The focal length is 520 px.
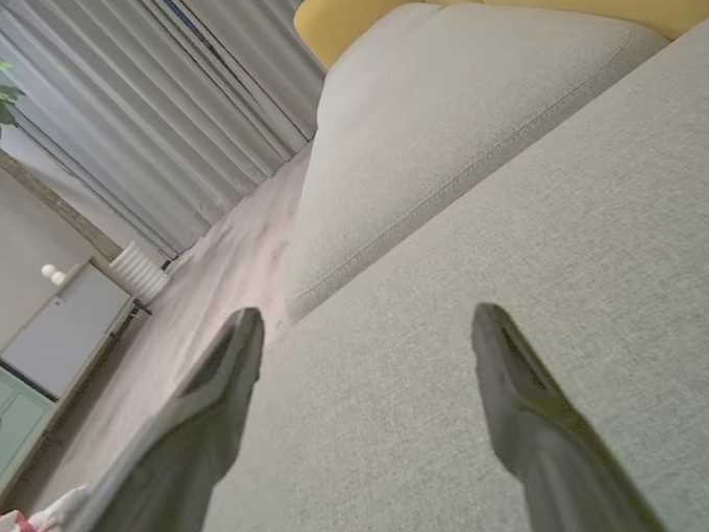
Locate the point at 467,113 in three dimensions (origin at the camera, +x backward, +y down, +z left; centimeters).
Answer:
(-63.1, -18.5, -13.7)

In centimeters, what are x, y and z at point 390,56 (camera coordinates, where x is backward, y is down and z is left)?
(-133.8, -53.8, -9.3)

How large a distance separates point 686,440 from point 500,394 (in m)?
0.126

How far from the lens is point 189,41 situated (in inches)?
139.54

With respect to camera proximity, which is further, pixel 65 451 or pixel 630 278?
pixel 65 451

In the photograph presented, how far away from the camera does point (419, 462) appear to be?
0.237 meters

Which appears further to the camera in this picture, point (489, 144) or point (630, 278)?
point (489, 144)

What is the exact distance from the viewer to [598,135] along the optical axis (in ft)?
1.160

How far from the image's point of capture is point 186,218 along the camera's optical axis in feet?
13.455

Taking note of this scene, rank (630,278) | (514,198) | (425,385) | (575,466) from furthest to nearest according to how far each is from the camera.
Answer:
(514,198) → (425,385) → (630,278) → (575,466)

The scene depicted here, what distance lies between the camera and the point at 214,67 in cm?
361.5

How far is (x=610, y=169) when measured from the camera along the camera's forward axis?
30.7cm

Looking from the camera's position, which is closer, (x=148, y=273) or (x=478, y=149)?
(x=478, y=149)

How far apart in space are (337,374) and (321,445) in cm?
5.6

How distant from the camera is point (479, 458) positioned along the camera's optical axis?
21.6 centimetres

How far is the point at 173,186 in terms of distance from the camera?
399.1 cm

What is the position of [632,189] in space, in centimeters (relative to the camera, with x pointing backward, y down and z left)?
(-27.7, -4.1, -15.0)

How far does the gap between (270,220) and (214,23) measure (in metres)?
1.632

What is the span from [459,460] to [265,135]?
12.481 ft

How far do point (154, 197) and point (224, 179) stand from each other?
0.578 metres

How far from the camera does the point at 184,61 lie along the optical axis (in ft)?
11.811

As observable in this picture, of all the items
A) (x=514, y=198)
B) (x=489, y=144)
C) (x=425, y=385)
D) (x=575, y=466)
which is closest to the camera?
(x=575, y=466)

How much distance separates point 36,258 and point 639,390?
11.977 ft
